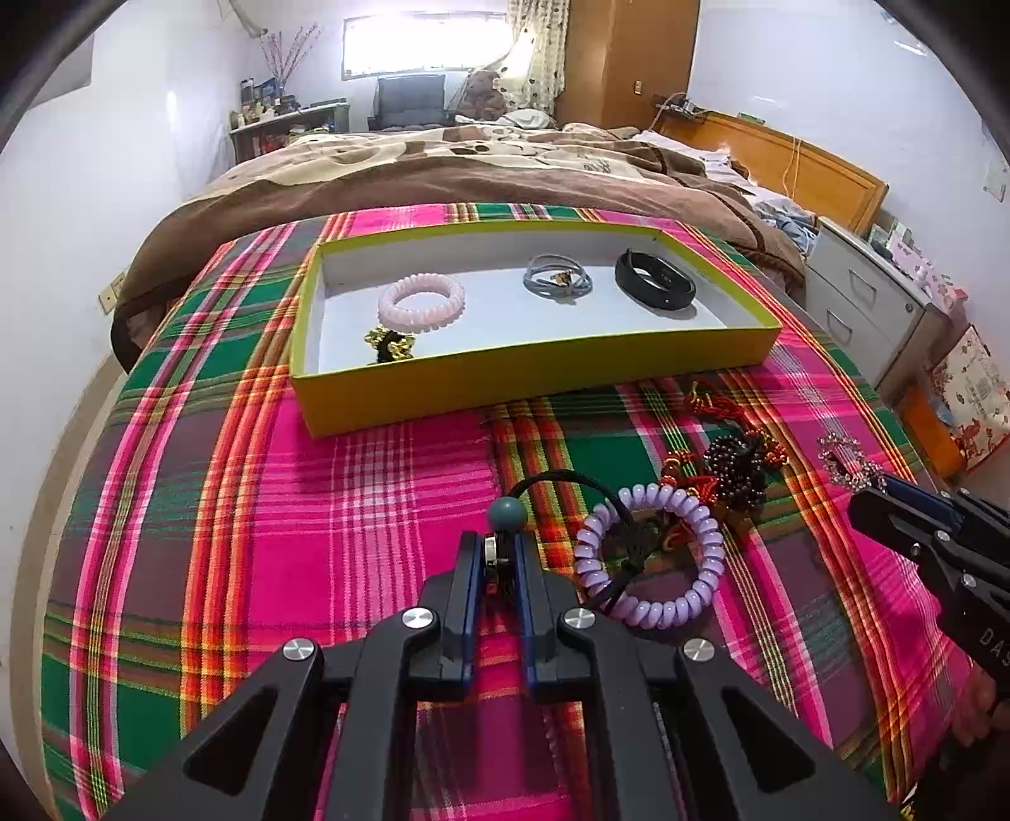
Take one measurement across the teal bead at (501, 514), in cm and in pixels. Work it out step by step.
True size: about 1.3 cm
Edge pixels: (487, 514), (526, 514)
Size in the image = 526 - 487 = 39 px
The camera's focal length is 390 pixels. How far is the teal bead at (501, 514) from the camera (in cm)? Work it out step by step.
Distance = focal length * true size / size in the image = 390 * 1.3 / 39 = 13.0 cm
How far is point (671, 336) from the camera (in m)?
0.169
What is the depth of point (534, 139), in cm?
105.9
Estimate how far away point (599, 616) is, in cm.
7.9
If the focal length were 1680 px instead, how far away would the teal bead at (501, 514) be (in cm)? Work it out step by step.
Distance = focal length * true size / size in the image = 1680 * 1.3 / 39 = 56.0 cm
